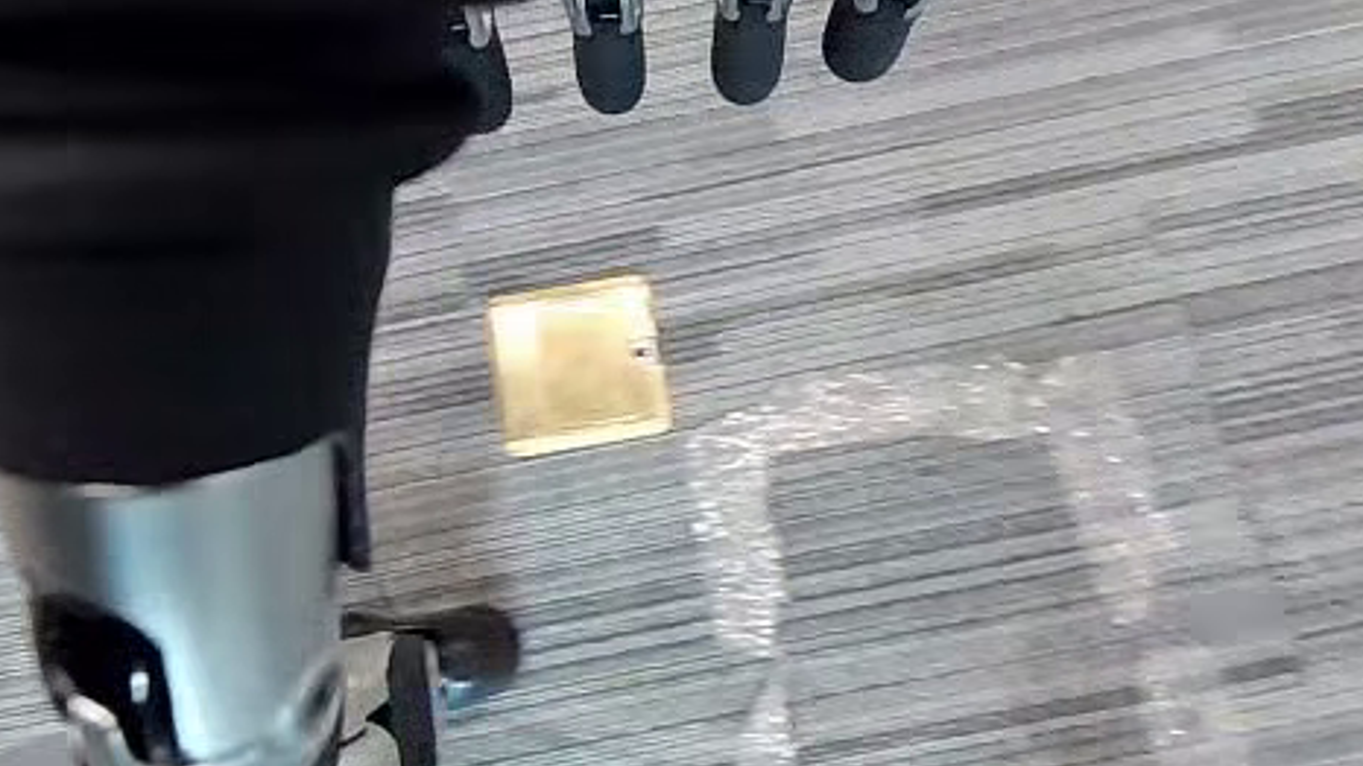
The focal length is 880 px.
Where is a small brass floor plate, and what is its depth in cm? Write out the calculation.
Position in the image: (580, 375)
Edge pixels: (565, 288), (590, 447)
Size in pixels = sqrt((590 - 565)^2 + (447 - 288)^2) = 161 px
Actual size: about 10.8 cm
Depth = focal length * actual size / size in pixels = 880 * 10.8 / 161 = 59.0 cm
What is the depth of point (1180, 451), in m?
0.556
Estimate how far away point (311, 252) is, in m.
0.062
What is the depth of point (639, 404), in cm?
58.0
